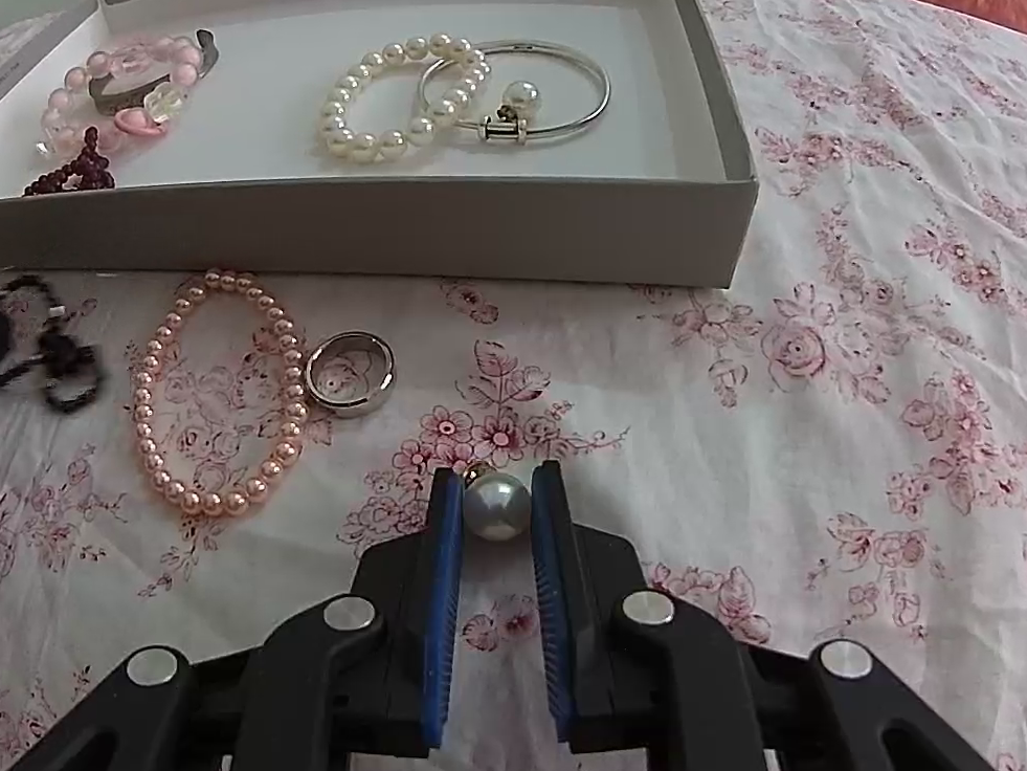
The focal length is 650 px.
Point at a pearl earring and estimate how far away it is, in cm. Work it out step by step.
Pixel: (496, 506)
Edges: (496, 469), (496, 542)
Apparent size = 542 - 469 = 73 px
True size: about 1.4 cm
Distance = focal length * true size / apparent size = 650 * 1.4 / 73 = 12.5 cm
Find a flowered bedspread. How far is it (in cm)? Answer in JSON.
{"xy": [970, 294], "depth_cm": 15.8}
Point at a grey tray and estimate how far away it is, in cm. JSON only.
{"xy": [311, 247], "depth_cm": 16.3}
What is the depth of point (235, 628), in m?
0.11
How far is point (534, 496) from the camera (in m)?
0.11
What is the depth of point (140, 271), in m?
0.18
